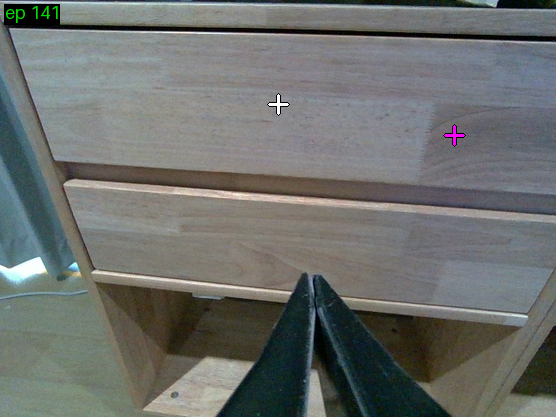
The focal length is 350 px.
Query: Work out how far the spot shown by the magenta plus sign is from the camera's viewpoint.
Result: Roughly 30.5 cm.
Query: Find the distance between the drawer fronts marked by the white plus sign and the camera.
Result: Roughly 31.0 cm.
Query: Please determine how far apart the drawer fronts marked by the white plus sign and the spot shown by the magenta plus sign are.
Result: Roughly 15.9 cm.
